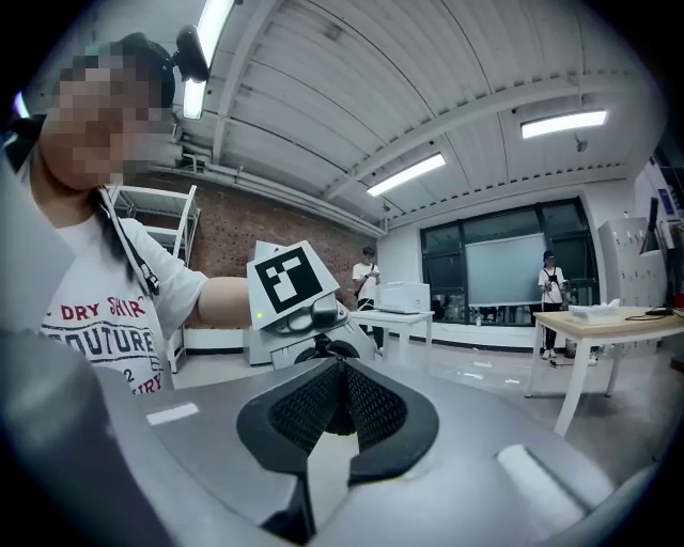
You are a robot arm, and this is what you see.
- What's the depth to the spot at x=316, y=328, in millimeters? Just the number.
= 166
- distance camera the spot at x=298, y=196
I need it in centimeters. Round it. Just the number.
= 249
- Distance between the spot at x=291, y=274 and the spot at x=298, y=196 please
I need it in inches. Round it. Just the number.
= 110
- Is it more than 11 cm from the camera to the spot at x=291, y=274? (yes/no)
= yes
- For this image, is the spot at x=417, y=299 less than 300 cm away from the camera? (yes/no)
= yes
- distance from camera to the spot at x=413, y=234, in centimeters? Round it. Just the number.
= 355
